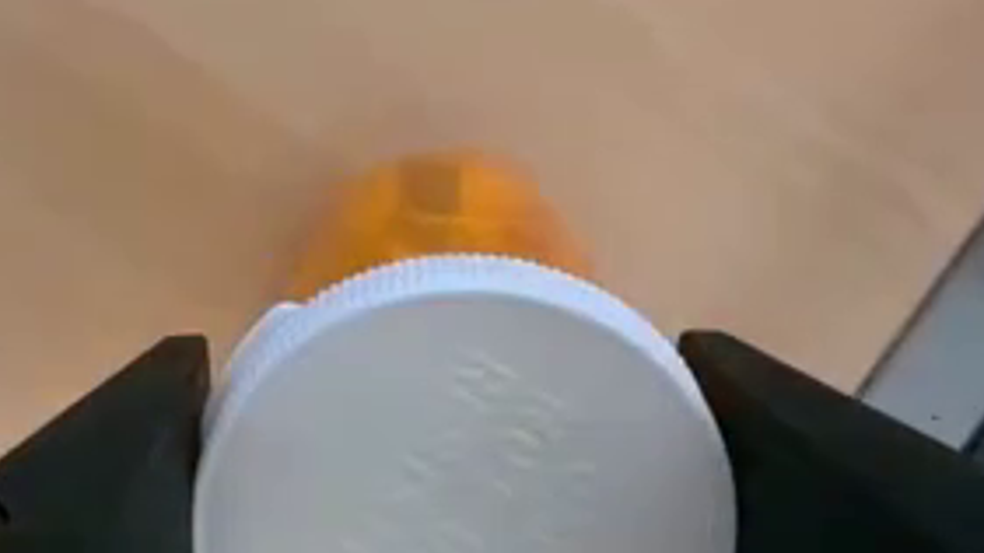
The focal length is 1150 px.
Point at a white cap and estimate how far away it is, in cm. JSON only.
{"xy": [460, 502], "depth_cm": 8.9}
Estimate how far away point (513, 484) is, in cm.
8.9
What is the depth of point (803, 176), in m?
0.167
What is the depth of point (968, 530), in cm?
6.9
